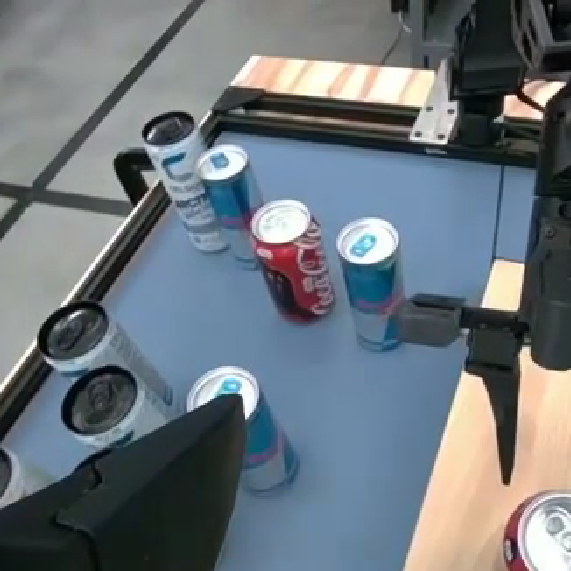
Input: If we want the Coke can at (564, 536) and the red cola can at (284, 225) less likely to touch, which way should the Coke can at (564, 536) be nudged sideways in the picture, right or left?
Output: Right
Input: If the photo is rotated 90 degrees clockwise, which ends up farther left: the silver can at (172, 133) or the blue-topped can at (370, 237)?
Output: The blue-topped can
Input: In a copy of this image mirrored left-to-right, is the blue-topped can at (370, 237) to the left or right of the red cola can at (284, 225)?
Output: Left
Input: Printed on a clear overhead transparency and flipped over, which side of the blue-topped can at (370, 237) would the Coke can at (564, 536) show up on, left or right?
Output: Left
